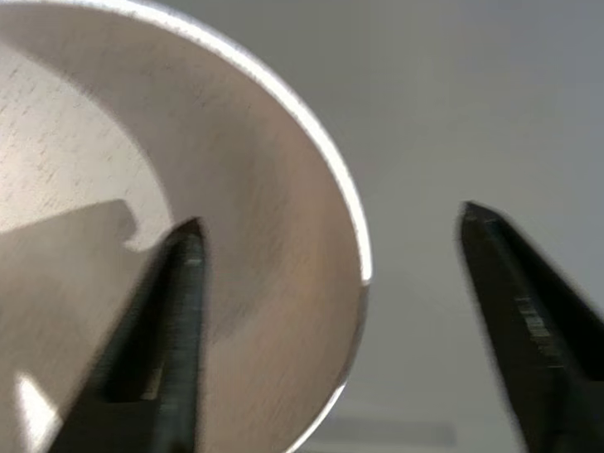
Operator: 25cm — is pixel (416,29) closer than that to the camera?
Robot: Yes
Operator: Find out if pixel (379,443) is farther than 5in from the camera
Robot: Yes
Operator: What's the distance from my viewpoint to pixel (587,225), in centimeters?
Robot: 22.1
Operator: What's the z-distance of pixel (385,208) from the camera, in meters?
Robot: 0.243
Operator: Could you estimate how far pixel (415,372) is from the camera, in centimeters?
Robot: 28.5
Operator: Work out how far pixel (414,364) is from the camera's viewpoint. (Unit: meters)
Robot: 0.283
